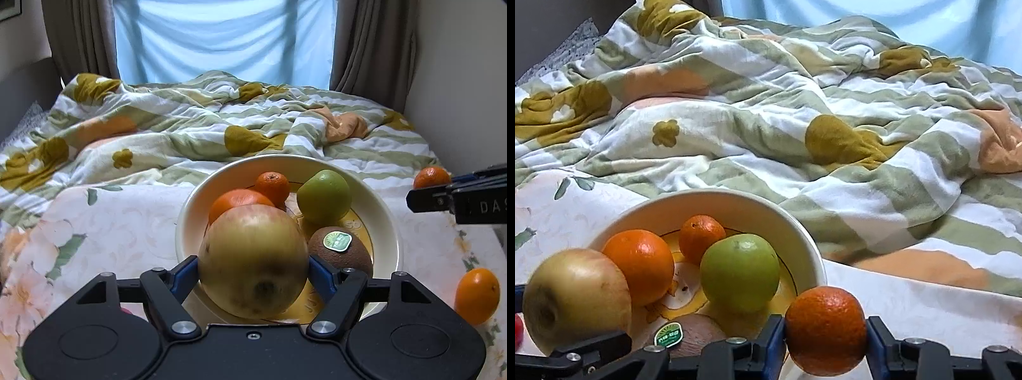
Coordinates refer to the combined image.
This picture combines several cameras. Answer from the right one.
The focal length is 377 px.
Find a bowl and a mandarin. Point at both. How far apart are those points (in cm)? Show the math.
Bowl: at (807, 248), depth: about 23.8 cm
Mandarin: at (826, 332), depth: about 11.6 cm
Difference across the image: about 2.4 cm
Depth difference = 23.8 - 11.6 = 12.2 cm
Total distance = sqrt(difference across the image^2 + depth difference^2) = sqrt(2.4^2 + 12.2^2) = 12.4 cm
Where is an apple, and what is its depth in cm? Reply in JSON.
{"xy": [577, 299], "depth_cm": 16.2}
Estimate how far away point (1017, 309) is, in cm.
24.1
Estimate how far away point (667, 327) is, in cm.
18.8
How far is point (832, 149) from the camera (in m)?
0.611
